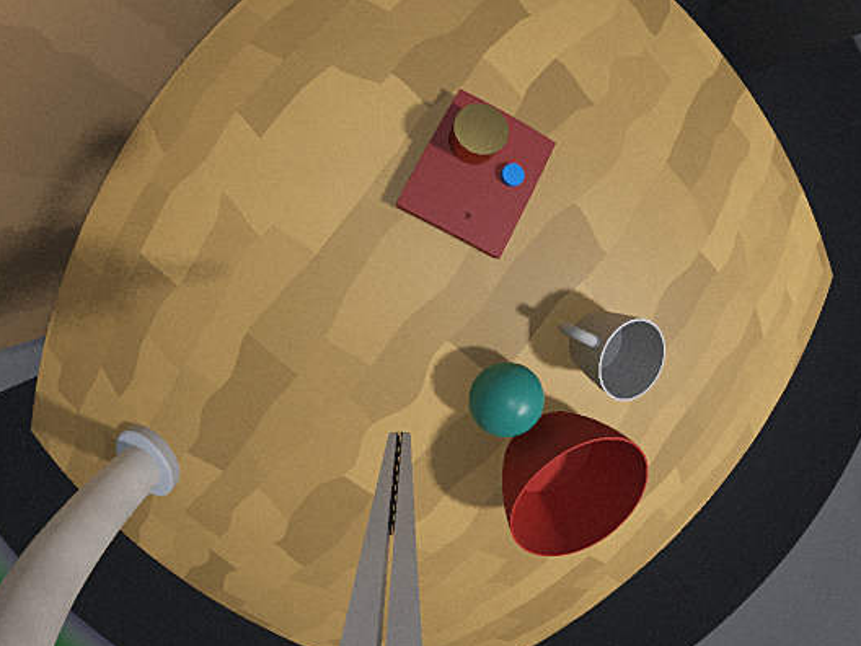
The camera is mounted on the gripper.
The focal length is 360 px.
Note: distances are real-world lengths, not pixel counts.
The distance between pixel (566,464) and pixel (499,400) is 16 cm.
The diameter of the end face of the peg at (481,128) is 4 cm.
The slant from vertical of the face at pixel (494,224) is 90 deg.
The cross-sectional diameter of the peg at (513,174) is 2 cm.
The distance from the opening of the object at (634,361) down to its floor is 6 cm.
